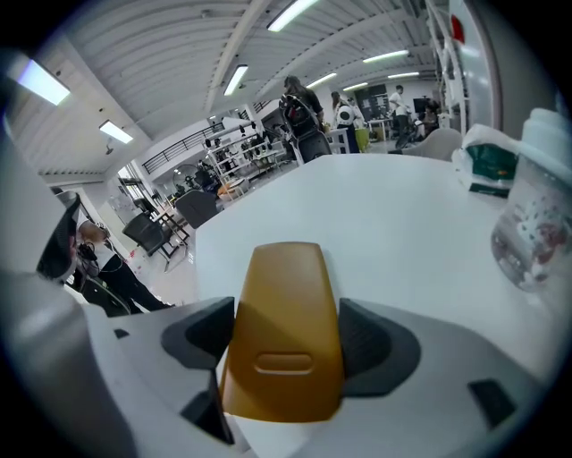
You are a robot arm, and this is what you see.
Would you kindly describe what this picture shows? A gripper holds a yellowish-brown object with rounded corners over a white table, with people and equipment in a large, brightly lit room behind it.
how far point (369,243) from the table at (383,205) 9.4 centimeters.
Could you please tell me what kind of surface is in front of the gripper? A smooth white tabletop
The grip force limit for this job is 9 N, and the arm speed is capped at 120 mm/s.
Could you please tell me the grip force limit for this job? 9 N
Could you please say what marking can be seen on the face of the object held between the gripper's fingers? A rounded, elongated outline near its lower end
Between the table at (383,205) and point (333,146), which is at greater depth? Point (333,146).
